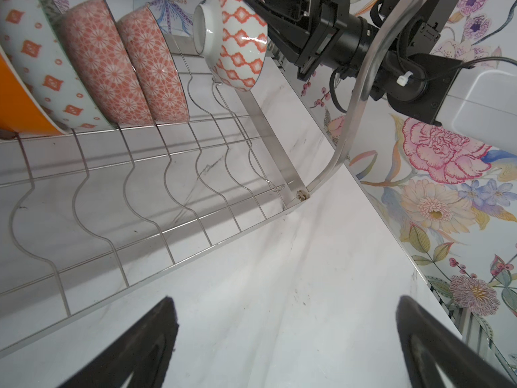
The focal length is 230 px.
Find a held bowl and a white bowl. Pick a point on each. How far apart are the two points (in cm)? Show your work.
Held bowl: at (237, 42), depth ~ 24.2 cm
White bowl: at (39, 63), depth ~ 16.3 cm
Difference across the image ~ 13.9 cm
Depth difference = 24.2 - 16.3 = 7.9 cm
Total distance = sqrt(difference across the image**2 + depth difference**2) = sqrt(13.9**2 + 7.9**2) = 16.0 cm
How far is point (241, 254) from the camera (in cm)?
29.9
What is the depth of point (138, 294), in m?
0.228
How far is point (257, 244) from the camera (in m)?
0.317
